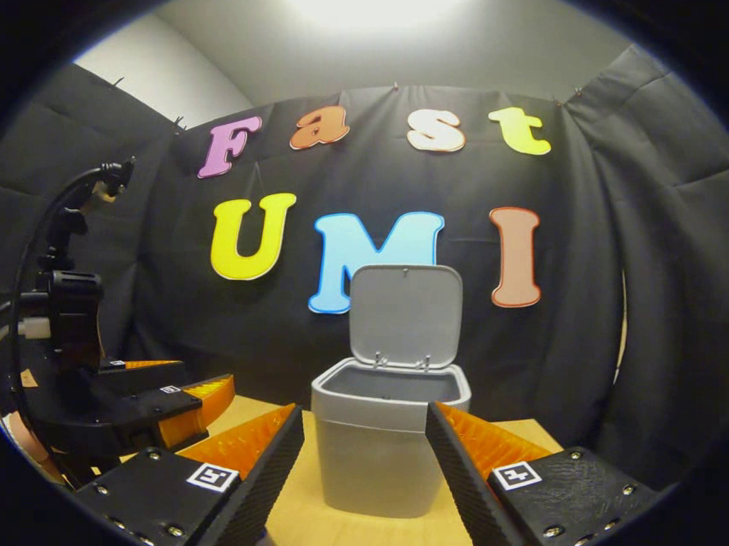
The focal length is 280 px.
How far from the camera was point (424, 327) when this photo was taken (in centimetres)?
44.0

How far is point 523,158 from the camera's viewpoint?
68.9 cm

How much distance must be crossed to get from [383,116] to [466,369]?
95.4 centimetres

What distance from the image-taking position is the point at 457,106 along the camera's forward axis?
77.3 cm

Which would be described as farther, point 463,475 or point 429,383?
point 429,383

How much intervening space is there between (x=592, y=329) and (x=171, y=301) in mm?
1411

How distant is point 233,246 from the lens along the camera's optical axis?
30.68 inches

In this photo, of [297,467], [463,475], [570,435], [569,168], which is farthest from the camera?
[569,168]

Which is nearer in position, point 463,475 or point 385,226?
point 463,475

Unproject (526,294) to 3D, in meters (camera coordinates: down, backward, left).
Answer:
(0.060, -0.639, -0.440)

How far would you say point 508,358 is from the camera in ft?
2.07

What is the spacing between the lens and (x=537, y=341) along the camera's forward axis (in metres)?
0.62

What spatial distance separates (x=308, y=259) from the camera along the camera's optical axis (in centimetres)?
74.0

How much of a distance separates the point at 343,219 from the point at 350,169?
19.7cm

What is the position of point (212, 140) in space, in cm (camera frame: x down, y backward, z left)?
(-67.9, -92.4, 66.3)

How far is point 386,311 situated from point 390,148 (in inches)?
24.08

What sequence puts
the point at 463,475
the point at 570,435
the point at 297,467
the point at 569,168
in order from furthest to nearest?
the point at 569,168
the point at 570,435
the point at 297,467
the point at 463,475

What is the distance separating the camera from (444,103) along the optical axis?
786mm

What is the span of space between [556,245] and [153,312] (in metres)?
1.43

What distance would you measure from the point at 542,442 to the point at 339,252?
0.81 m

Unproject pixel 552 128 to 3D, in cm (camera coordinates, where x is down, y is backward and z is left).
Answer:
(-63.3, -68.8, -69.3)

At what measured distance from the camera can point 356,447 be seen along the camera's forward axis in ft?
0.87

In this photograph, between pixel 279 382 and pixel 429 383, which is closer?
pixel 429 383
